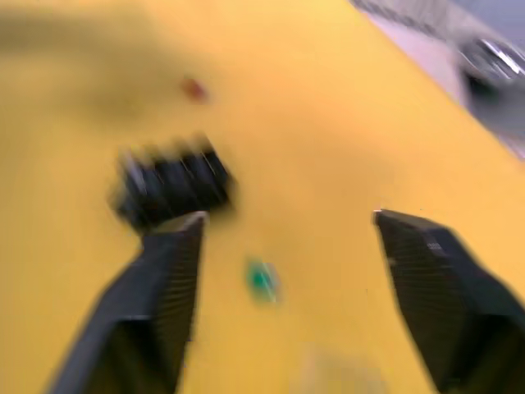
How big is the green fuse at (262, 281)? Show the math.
Actual size: about 2.3 cm
Edges: (262, 263), (262, 300)
Apparent size = 300 - 263 = 37 px
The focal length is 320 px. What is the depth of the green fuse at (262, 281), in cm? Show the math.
Distance from the camera = focal length * actual size / apparent size = 320 * 2.3 / 37 = 19.9 cm
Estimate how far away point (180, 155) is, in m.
0.208
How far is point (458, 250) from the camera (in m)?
0.072
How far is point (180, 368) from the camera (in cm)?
7.5
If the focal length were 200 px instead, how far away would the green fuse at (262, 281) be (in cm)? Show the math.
Distance from the camera = focal length * actual size / apparent size = 200 * 2.3 / 37 = 12.4 cm
